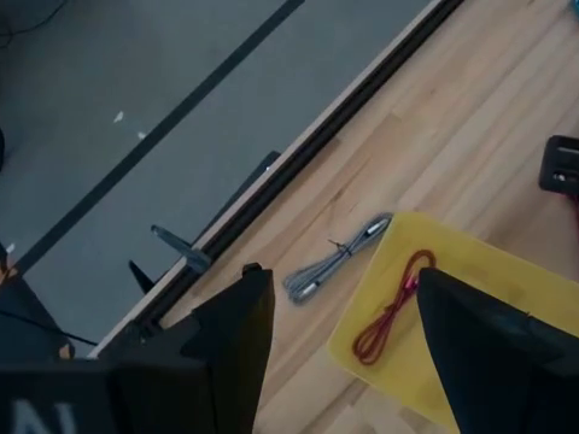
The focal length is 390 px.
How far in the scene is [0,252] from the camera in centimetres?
181.1

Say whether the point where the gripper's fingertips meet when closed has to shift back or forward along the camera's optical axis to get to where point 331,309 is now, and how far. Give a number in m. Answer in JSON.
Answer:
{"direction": "forward", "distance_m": 0.373}

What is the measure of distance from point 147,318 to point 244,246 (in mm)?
157

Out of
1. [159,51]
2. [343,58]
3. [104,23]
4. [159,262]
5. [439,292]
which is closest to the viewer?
[439,292]

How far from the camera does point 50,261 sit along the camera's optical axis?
5.686 ft

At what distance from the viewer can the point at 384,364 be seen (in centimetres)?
44.4

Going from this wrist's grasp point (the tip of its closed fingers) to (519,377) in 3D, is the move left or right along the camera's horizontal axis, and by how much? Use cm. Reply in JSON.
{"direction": "right", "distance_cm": 2.0}

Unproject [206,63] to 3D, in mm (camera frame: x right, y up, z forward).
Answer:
(-396, 745, 1928)

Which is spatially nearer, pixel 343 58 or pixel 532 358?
pixel 532 358

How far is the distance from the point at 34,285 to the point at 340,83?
61.40 inches

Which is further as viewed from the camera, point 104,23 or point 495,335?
point 104,23

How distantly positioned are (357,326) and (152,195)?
144.2 cm

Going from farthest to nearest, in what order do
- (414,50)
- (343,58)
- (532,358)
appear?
(343,58)
(414,50)
(532,358)

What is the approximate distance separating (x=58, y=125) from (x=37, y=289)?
82.1 centimetres

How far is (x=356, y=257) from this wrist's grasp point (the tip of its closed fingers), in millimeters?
395

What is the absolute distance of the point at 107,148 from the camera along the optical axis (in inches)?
73.84

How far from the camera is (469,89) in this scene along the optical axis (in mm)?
540

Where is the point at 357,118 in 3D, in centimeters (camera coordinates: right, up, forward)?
(10.1, 14.4, 56.6)

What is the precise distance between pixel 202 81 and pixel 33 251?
1.067 metres

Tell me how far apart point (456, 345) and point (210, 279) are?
477 mm

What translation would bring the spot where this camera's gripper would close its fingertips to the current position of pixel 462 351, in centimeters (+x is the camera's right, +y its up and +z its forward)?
(1.8, -0.8, -2.9)

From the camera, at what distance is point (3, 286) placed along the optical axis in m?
1.742

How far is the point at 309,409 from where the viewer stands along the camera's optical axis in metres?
0.449

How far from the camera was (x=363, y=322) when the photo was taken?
465 mm

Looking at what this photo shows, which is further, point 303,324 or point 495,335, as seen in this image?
point 303,324

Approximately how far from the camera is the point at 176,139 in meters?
1.802

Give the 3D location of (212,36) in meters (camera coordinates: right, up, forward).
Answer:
(-0.378, 0.900, 1.983)
